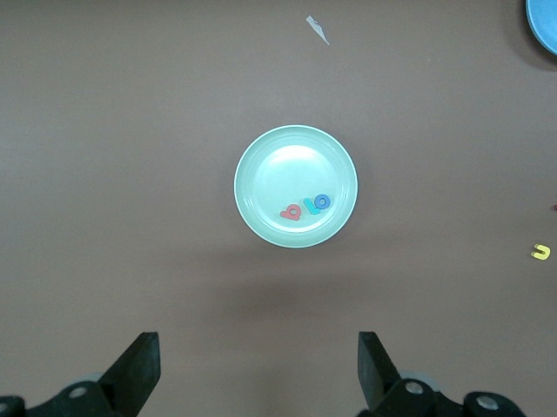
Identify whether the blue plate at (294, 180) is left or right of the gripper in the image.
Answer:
right
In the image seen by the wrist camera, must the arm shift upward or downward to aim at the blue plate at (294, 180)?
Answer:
up
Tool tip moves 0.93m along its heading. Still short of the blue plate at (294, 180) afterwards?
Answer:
No.
